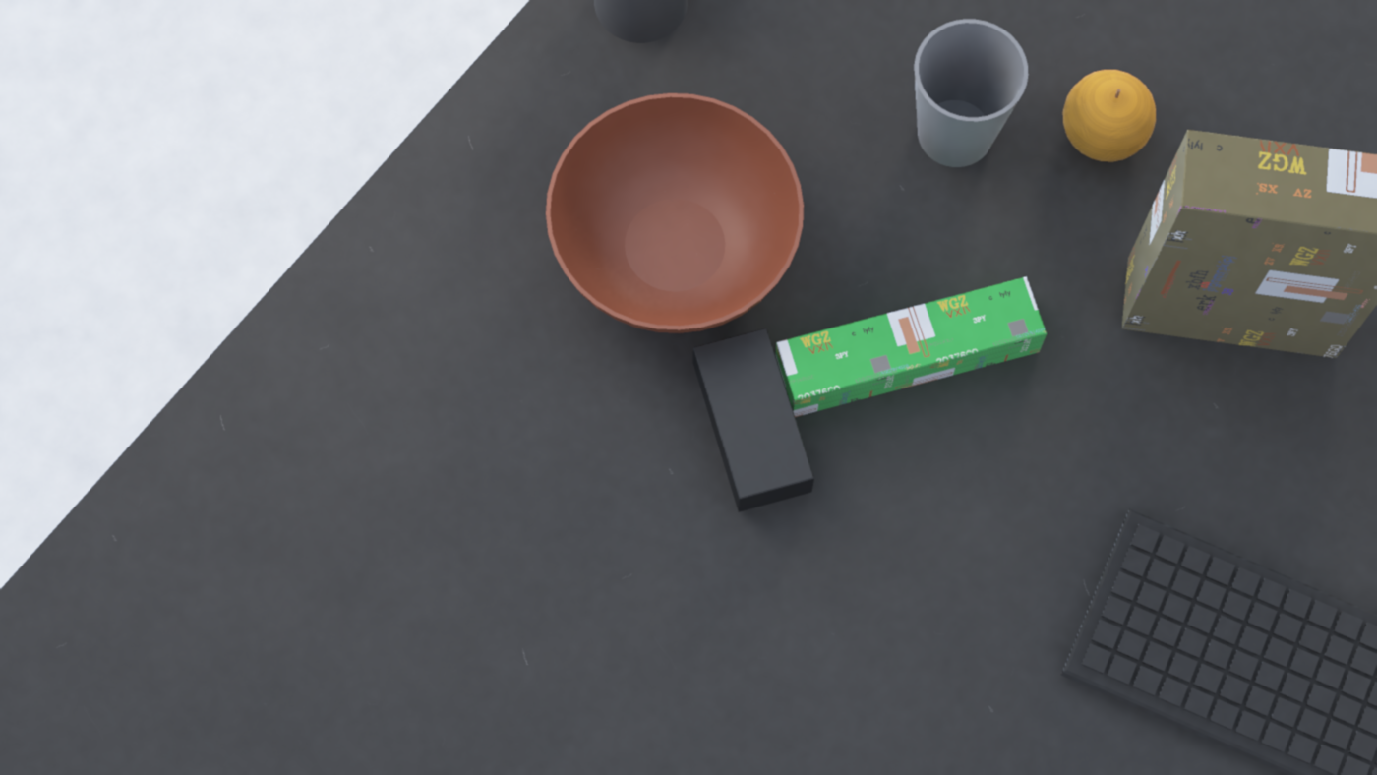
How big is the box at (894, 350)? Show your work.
Real size ≈ 19.2 cm
Opposite edges: (783, 380), (1037, 312)
Size in pixels = √((1037 − 783)² + (380 − 312)²) = 263 px
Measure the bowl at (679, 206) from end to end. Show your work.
Real size ≈ 18.1 cm
Opposite edges: (587, 299), (761, 125)
Size in pixels = √((761 − 587)² + (299 − 125)²) = 246 px
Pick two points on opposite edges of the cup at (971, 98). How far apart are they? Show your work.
Real size ≈ 10.9 cm
Opposite edges: (971, 20), (971, 163)
Size in pixels = 163 − 20 = 143 px
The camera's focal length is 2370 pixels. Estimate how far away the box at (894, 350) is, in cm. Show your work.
Depth = focal length × real size ÷ size in pixels = 2370 × 19.2 ÷ 263 = 173.0 cm
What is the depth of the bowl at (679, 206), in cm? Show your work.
Depth = focal length × real size ÷ size in pixels = 2370 × 18.1 ÷ 246 = 174.4 cm
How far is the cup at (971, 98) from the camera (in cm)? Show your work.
Depth = focal length × real size ÷ size in pixels = 2370 × 10.9 ÷ 143 = 180.7 cm
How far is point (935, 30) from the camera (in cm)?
171.7
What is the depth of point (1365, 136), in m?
1.80
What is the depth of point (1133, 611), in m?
1.66
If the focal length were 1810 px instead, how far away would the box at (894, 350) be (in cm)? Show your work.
Depth = focal length × real size ÷ size in pixels = 1810 × 19.2 ÷ 263 = 132.1 cm
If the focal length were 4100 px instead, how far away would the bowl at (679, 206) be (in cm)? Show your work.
Depth = focal length × real size ÷ size in pixels = 4100 × 18.1 ÷ 246 = 301.7 cm
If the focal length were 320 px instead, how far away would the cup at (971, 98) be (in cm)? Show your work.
Depth = focal length × real size ÷ size in pixels = 320 × 10.9 ÷ 143 = 24.4 cm
